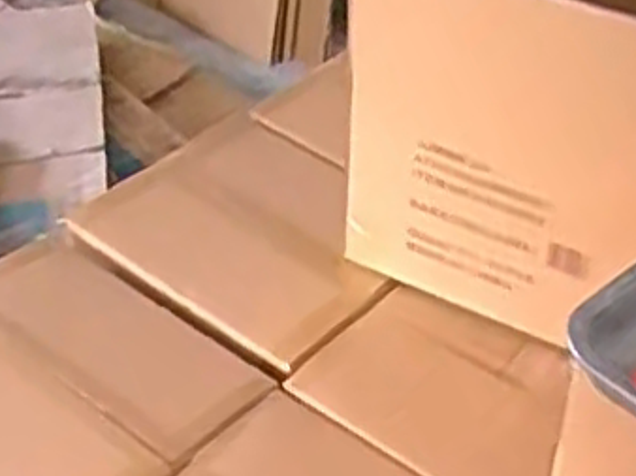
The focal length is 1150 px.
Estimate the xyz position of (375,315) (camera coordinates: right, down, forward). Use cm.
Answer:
(5.5, 7.4, 109.7)

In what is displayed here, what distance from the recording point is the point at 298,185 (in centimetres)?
117.5

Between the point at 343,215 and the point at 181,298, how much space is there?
18.2 cm

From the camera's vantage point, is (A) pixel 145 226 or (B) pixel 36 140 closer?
(A) pixel 145 226

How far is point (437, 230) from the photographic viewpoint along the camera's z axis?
42.09 inches

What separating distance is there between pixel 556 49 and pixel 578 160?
0.375 feet

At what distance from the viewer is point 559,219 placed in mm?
982

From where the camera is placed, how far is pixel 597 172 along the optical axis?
3.062ft

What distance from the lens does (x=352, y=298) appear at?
1.11 metres

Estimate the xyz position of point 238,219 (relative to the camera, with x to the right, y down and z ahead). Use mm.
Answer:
(-81, -19, 1169)

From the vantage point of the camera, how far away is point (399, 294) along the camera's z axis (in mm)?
1100

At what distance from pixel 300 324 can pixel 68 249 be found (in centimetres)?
24.2

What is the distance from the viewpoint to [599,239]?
0.97m

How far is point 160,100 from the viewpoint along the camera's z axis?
232.4 cm

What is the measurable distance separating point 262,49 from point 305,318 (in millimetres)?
1918

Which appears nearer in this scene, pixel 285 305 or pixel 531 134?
pixel 531 134

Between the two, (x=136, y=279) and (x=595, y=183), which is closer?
(x=595, y=183)

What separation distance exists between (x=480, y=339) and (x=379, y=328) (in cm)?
9.8

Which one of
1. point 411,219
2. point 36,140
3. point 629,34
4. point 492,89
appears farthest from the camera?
point 36,140

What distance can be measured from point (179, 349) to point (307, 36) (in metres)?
1.96

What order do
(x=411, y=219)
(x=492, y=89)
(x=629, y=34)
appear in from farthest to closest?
(x=411, y=219)
(x=492, y=89)
(x=629, y=34)

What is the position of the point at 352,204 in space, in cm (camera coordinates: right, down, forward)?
(3.4, -3.3, 112.4)

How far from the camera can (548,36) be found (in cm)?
85.2
